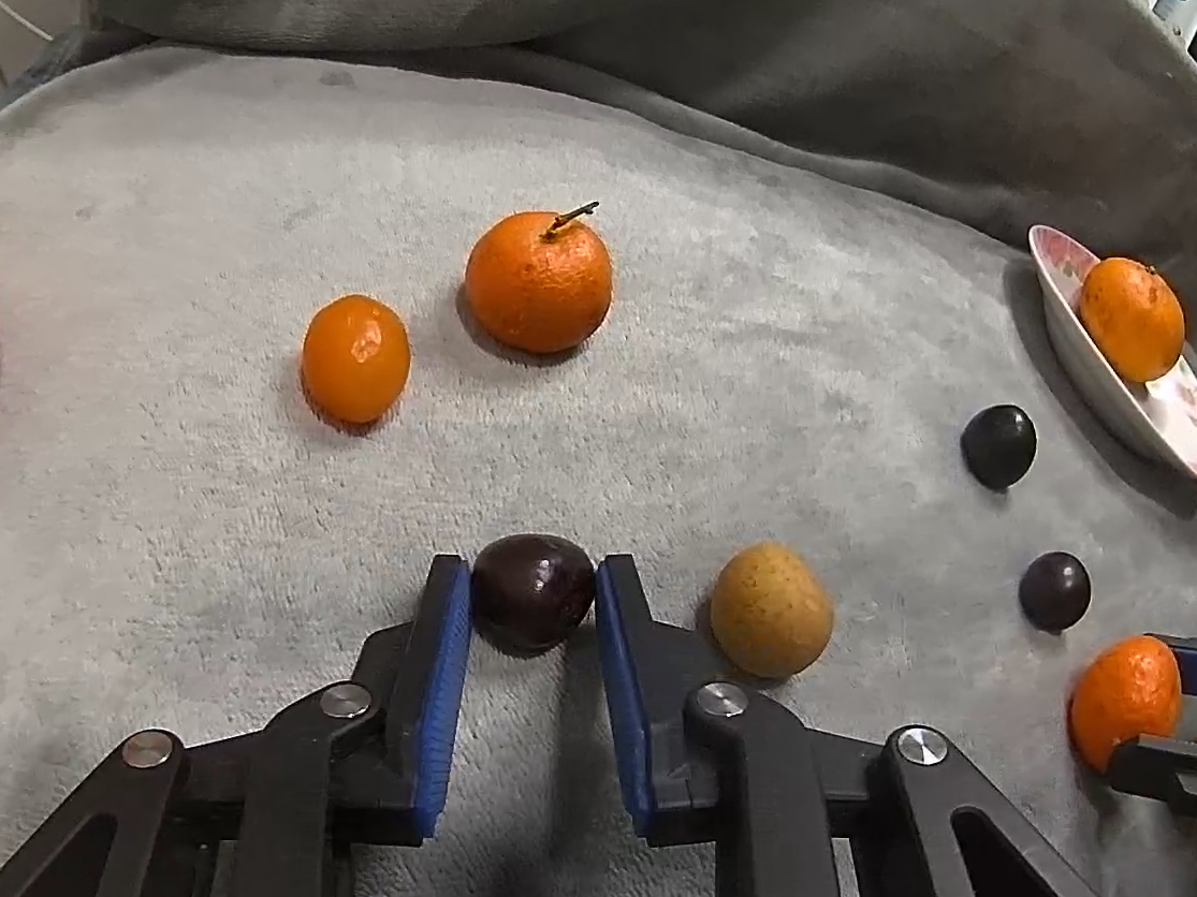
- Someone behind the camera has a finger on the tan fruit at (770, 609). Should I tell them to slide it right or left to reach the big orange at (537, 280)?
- left
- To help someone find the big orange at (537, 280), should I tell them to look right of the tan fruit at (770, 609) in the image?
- no
